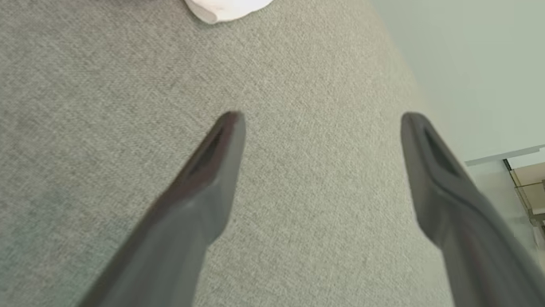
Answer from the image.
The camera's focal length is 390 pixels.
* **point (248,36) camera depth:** 208 millimetres.
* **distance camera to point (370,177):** 284 millimetres.
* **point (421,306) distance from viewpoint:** 313 millimetres.
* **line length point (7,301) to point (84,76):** 74 millimetres.
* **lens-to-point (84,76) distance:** 144 millimetres.
